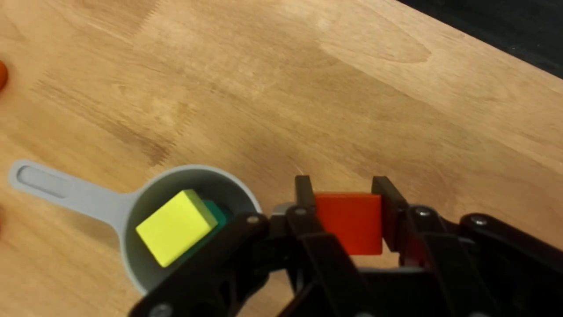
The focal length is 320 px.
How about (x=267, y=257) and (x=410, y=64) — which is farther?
(x=410, y=64)

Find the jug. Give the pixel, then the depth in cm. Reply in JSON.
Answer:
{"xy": [190, 169], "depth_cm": 19.7}

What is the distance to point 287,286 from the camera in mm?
240

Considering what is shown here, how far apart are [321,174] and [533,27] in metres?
1.289

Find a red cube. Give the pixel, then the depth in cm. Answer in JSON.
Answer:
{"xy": [352, 224], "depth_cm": 15.1}

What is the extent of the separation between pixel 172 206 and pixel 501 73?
0.268m

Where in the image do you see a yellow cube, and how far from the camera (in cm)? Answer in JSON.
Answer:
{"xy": [176, 229], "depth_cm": 18.7}

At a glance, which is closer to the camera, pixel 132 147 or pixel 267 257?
pixel 267 257

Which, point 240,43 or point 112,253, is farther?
point 240,43

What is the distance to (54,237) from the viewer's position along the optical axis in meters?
0.253

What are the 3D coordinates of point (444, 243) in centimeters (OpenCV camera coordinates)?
(4.9, 2.6, 9.9)

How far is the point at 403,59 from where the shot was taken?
26.5 centimetres

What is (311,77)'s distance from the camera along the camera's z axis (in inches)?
10.46

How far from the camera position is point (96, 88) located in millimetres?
272

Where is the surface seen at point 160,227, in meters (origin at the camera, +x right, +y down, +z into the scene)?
(-0.071, 0.039, 0.188)

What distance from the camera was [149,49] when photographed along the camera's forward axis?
0.277 m

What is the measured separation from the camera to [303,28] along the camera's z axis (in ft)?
0.897

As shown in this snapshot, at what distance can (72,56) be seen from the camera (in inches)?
10.97

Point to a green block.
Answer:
(216, 212)

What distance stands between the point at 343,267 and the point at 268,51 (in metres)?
0.221

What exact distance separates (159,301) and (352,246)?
9.4 centimetres
